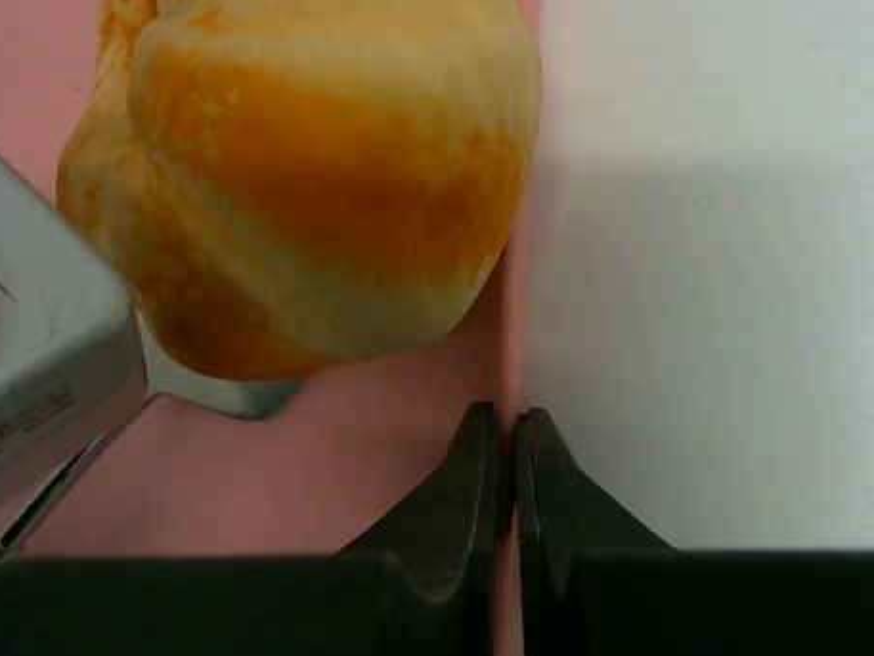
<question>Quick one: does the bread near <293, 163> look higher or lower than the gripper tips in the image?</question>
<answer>higher</answer>
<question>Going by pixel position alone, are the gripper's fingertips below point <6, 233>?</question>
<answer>yes</answer>
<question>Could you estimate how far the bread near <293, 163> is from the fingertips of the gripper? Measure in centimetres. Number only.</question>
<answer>7.3</answer>
